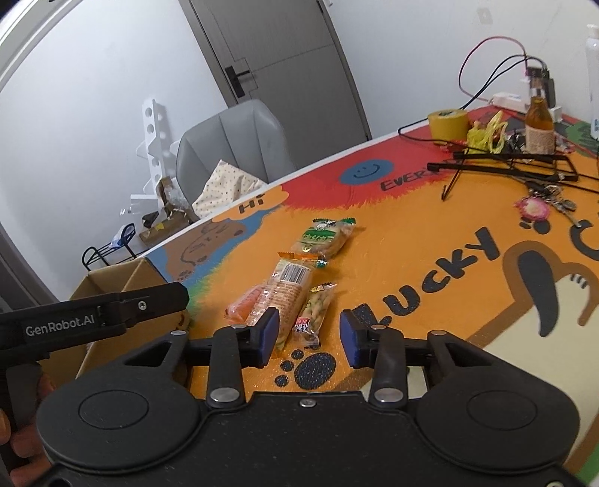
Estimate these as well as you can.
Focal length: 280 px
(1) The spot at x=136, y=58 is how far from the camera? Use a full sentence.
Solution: From the lens, the spot at x=136, y=58 is about 51.2 in away.
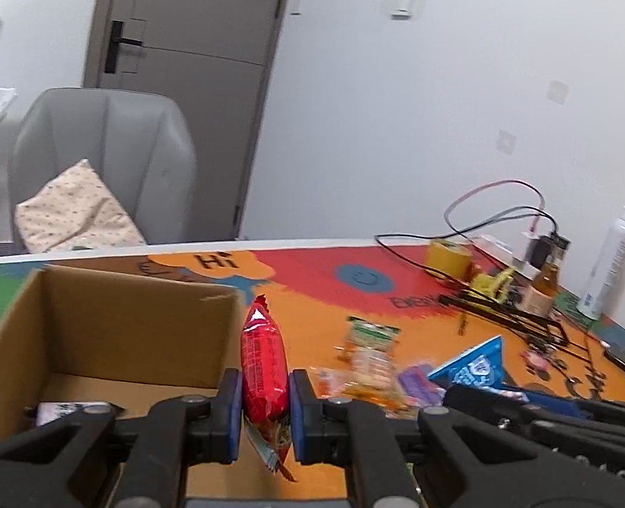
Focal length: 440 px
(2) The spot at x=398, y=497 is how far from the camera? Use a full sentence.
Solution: From the lens, the spot at x=398, y=497 is about 2.5 in away.
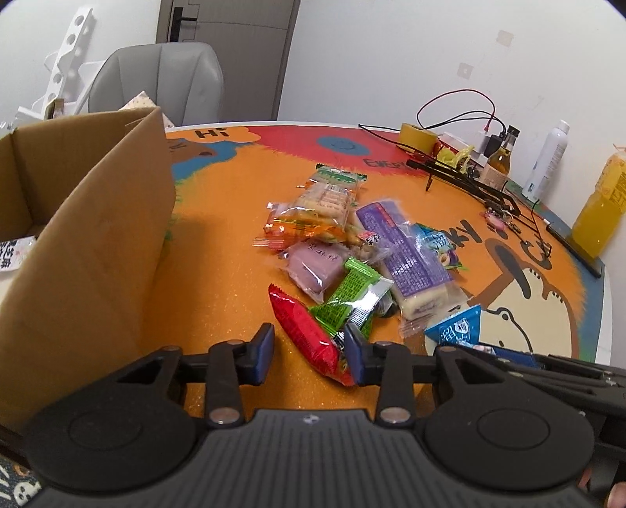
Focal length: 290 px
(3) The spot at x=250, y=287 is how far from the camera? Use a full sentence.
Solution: From the lens, the spot at x=250, y=287 is about 7.8 in away.
